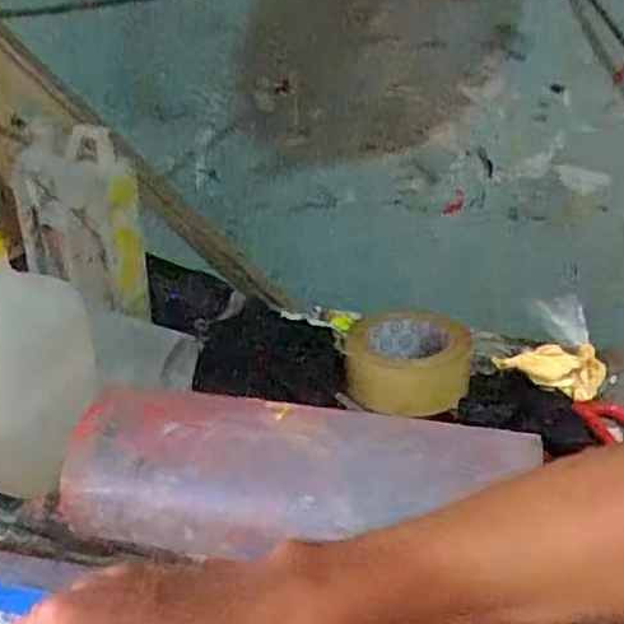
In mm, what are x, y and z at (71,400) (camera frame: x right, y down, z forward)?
(-168, 63, 541)

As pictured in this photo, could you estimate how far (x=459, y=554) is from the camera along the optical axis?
0.976 ft

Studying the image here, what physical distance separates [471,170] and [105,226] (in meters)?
0.523

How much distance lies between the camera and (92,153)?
2.355 feet

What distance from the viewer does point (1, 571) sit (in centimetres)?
46.4

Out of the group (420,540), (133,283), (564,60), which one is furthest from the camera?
(564,60)

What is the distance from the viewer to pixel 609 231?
3.390ft

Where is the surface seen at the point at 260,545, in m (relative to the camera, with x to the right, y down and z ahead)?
(-0.034, 0.153, 0.489)

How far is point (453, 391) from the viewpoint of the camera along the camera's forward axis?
66.0cm

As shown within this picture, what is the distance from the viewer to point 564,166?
38.06 inches

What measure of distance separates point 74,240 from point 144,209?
0.609 feet

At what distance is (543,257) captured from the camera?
108.9cm

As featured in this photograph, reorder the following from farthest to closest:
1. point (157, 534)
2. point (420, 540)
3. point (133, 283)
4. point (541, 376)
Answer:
point (133, 283), point (541, 376), point (157, 534), point (420, 540)

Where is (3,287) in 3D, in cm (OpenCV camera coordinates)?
(-20.3, -1.5, 51.8)

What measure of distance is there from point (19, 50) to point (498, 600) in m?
0.695

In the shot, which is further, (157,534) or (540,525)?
(157,534)

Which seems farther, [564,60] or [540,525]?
[564,60]

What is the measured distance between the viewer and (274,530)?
489 mm

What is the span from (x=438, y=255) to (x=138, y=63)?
542 mm

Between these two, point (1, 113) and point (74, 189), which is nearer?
point (74, 189)

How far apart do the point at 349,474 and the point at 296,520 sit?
0.046 m

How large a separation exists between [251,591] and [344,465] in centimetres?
22.2

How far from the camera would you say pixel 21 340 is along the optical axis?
0.525 metres
